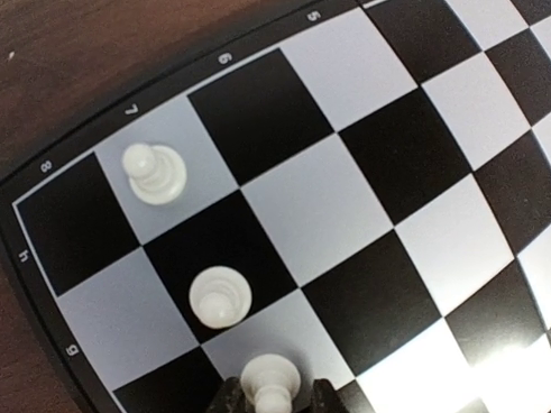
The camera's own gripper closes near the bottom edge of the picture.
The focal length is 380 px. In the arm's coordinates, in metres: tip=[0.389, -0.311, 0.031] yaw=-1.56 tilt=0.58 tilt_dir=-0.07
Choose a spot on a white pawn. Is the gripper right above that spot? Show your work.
White pawn: pixel (271, 382)
Spot straight below the gripper: (279, 394)
Offset right in the picture: about -0.003 m
Offset up in the picture: about 0.004 m
Picture right, in the arm's axes = (cos(yaw), sin(yaw)) = (cos(-1.56), sin(-1.56)) = (0.011, -1.000)
Picture up, in the arm's axes = (-sin(yaw), cos(yaw)) = (1.000, 0.011)
Move = offset right * picture right + offset up * picture up = -0.003 * (0.011, -1.000) + 0.004 * (1.000, 0.011) = (0.004, 0.003) m
Target = tip + move = (0.389, -0.311) + (0.004, 0.003) = (0.393, -0.308) m
Distance to move = sqrt(0.004^2 + 0.003^2) = 0.005 m
Lined up (within 0.02 m)? 0.005 < 0.02, so yes
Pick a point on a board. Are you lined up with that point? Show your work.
Board: pixel (401, 144)
Spot straight below the gripper: (279, 394)
Offset right in the picture: about 0.035 m
Offset up in the picture: about 0.071 m
Picture right, in the arm's axes = (cos(yaw), sin(yaw)) = (cos(-1.56), sin(-1.56)) = (0.011, -1.000)
Picture up, in the arm's axes = (-sin(yaw), cos(yaw)) = (1.000, 0.011)
Move = offset right * picture right + offset up * picture up = 0.035 * (0.011, -1.000) + 0.071 * (1.000, 0.011) = (0.071, -0.034) m
Target = tip + move = (0.389, -0.311) + (0.071, -0.034) = (0.460, -0.345) m
Distance to move = sqrt(0.071^2 + (-0.034)^2) = 0.079 m
Lined up (within 0.02 m)? 0.079 >= 0.02, so no
